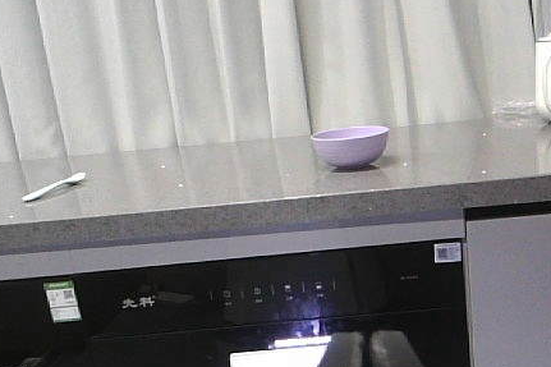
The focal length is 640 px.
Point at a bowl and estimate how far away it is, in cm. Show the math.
Location: (345, 147)
Opposite edges: (315, 150), (385, 145)
Apparent size = √((385 − 315)² + (150 − 145)²) = 70 px
Real size ≈ 11.5 cm
Depth = focal length × real size / apparent size = 640 × 11.5 / 70 = 105.1 cm
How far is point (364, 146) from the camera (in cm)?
101.4
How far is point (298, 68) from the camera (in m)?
1.47
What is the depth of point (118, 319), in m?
0.98
